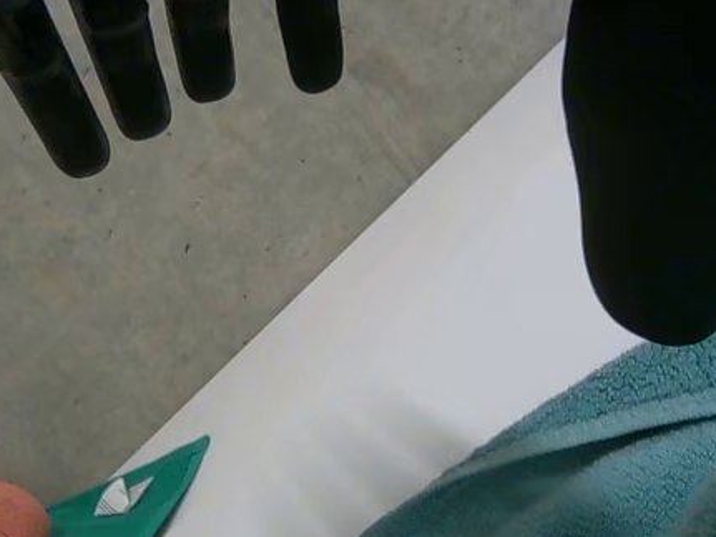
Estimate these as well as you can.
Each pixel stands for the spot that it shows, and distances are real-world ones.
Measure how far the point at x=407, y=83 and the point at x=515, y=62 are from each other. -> 12.5 centimeters.
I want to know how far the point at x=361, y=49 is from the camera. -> 60.4 centimeters.
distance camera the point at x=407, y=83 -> 62.6 centimeters.
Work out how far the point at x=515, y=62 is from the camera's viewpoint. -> 67.1 centimeters.
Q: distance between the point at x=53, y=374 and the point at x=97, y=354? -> 3.8 centimeters.
